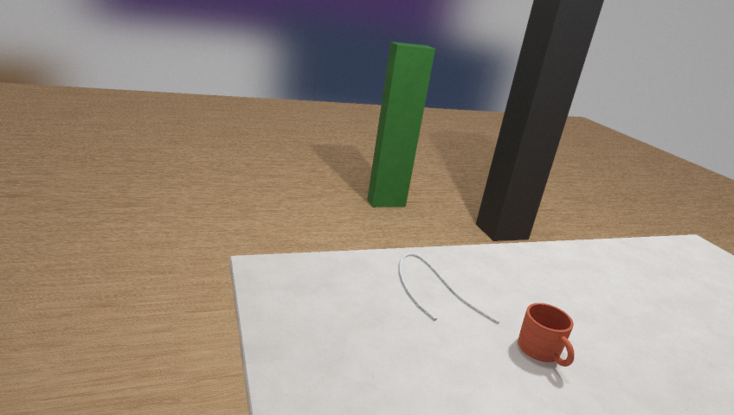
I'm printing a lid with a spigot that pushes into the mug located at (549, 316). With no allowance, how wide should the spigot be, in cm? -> 6.4 centimetres.
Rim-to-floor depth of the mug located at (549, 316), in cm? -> 6.1 centimetres.
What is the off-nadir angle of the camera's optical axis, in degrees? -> 65 deg.
